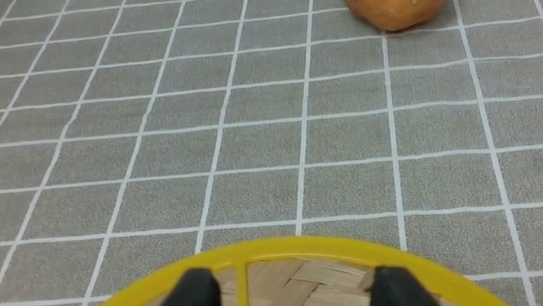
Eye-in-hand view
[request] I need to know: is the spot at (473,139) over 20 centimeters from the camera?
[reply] Yes.
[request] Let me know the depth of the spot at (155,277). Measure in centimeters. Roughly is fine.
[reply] 30 centimeters.
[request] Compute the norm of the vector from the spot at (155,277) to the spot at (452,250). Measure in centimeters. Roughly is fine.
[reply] Around 13 centimeters.
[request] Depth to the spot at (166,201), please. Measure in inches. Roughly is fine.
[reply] Close to 15 inches.
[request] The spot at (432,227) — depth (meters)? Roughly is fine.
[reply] It's about 0.33 meters away.
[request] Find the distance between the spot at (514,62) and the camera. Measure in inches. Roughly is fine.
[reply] Roughly 16 inches.
